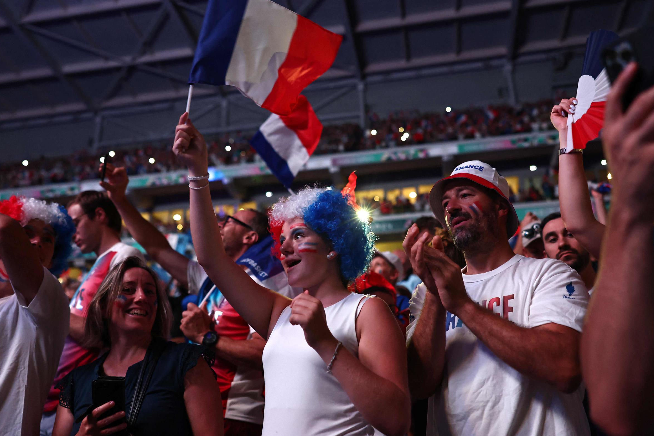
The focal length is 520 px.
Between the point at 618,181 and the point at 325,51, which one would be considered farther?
the point at 325,51

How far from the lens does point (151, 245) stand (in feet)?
10.9

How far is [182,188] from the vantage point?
65.7 feet

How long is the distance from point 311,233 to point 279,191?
18325 millimetres

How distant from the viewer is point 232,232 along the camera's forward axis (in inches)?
131

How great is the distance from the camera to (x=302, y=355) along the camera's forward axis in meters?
1.67

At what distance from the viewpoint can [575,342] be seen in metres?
1.59

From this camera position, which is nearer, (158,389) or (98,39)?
(158,389)

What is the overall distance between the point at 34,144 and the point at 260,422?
24092mm

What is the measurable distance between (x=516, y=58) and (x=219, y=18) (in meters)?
19.1

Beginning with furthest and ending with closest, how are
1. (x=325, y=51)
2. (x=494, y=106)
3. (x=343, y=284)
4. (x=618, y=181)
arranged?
(x=494, y=106) → (x=325, y=51) → (x=343, y=284) → (x=618, y=181)

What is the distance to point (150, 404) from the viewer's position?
2.03 meters

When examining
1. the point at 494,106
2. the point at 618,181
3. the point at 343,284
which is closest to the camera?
the point at 618,181

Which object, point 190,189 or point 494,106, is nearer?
point 190,189

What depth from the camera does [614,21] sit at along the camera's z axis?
1733 cm

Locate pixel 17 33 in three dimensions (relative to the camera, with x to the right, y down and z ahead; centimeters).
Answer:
(-1129, -674, 1879)

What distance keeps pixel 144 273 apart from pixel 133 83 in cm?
2042

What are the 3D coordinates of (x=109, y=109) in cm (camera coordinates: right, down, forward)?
(-926, -464, 2200)

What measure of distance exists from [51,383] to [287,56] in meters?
2.02

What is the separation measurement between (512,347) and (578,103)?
3.79ft

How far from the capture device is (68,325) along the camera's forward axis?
2.36 metres

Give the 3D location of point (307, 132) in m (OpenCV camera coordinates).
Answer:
(-0.14, -0.61, 3.72)

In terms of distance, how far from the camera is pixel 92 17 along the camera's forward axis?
1840 centimetres
